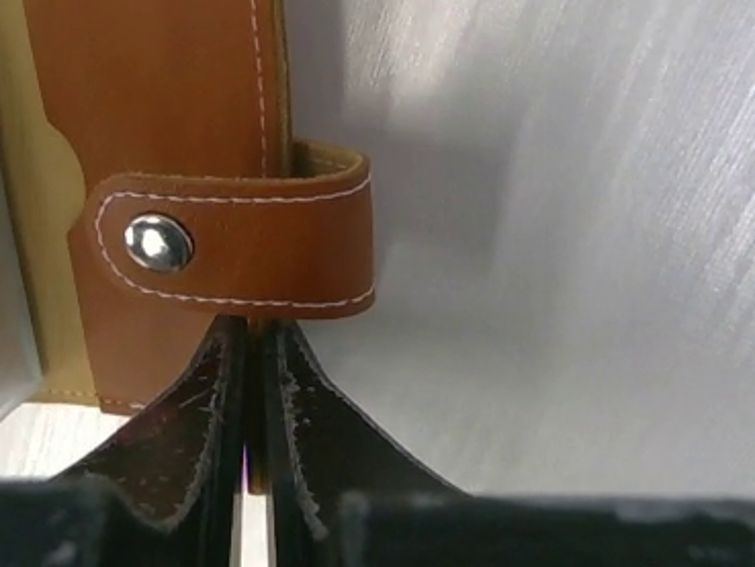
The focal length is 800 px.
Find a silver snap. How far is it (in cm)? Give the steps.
Location: (160, 244)
Endpoints: (125, 242), (191, 242)
Span in the image = 191 - 125 = 66 px
True span ≈ 1.0 cm
Distance = focal length · true span / span in the image = 800 · 1.0 / 66 = 12.1 cm
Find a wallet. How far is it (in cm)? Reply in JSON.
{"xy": [168, 203], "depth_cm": 11.8}
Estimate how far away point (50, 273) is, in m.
0.165
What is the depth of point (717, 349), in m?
0.123
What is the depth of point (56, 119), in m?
0.152
